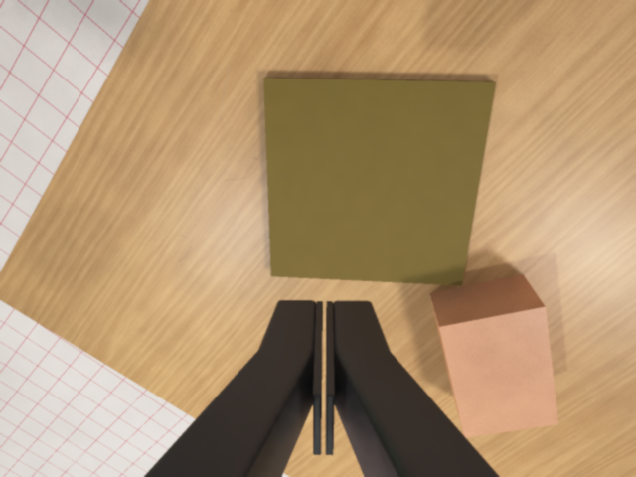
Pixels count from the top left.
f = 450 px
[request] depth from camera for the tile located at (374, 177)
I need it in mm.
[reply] 193
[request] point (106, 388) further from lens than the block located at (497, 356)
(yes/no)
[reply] yes
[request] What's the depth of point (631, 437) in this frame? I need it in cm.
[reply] 24.8
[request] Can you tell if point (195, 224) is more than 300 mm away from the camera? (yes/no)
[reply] no
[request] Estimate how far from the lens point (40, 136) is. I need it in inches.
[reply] 8.0
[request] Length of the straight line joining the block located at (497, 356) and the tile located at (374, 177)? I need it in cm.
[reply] 9.6
